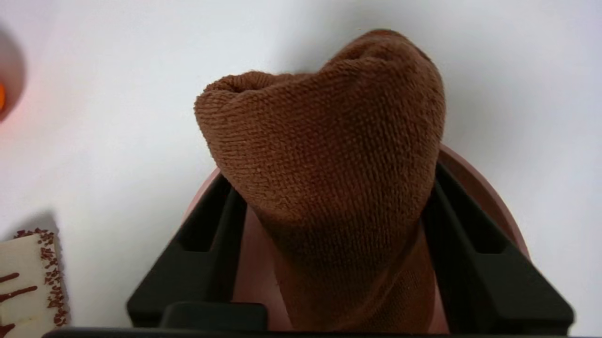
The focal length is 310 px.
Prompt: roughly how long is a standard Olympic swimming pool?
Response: 50 meters

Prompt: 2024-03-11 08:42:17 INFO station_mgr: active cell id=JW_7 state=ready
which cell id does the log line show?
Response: JW_7

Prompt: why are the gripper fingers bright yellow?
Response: They aren't yellow, the gripper fingers are black.

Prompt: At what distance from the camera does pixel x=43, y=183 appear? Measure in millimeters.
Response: About 234 millimeters.

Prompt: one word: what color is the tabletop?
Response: White

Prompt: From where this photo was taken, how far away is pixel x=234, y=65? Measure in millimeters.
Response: Its depth is about 222 millimeters.

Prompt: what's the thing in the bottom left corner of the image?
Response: It's a flat cream-colored item with dark brown streaks and a crumbly-looking brown edge.

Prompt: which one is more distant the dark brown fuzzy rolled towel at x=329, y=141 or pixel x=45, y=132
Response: Pixel x=45, y=132 is more distant.

